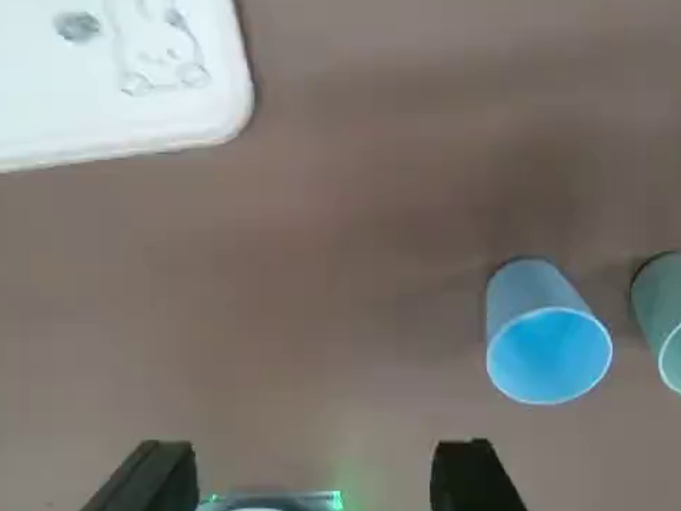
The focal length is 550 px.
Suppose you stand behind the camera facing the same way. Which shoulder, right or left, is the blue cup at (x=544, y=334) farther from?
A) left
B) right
A
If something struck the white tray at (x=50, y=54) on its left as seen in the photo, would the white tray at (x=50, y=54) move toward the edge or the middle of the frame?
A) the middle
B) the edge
A
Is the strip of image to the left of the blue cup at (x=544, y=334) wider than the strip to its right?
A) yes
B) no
A
